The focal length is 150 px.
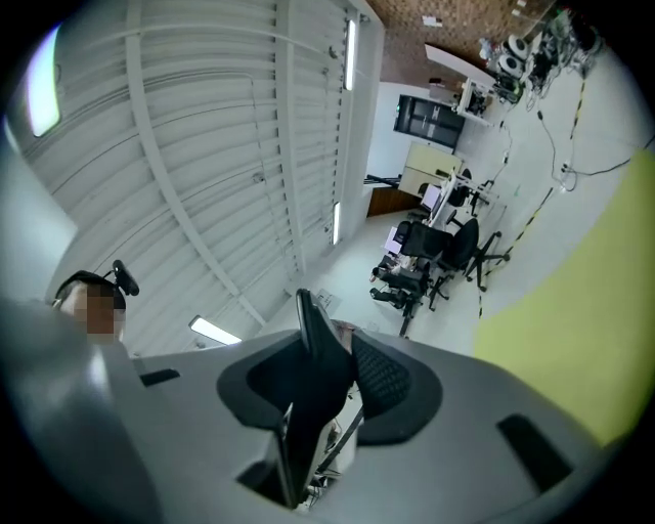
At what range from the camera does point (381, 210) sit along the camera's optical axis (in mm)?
6139

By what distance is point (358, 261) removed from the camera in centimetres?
439.9

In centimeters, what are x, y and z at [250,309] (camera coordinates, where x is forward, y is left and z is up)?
(258.8, 146.6, -93.7)

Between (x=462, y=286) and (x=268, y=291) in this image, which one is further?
(x=268, y=291)

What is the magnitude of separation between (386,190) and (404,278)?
15.003ft

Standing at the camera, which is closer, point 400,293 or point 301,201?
point 301,201

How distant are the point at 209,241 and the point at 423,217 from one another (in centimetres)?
741.1

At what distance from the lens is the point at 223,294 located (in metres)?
2.119

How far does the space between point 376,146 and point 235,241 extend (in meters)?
7.434

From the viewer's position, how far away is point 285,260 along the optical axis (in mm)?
3247

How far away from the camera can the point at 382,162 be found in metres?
6.320

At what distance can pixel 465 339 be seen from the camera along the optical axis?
1.159 metres

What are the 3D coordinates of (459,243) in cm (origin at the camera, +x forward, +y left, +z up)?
(135.4, -137.4, 16.8)

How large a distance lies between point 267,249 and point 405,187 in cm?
518.6

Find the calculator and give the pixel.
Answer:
[312,390]

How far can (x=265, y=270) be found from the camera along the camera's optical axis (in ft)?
9.227

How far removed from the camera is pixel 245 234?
6.739 feet

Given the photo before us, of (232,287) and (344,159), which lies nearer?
(232,287)
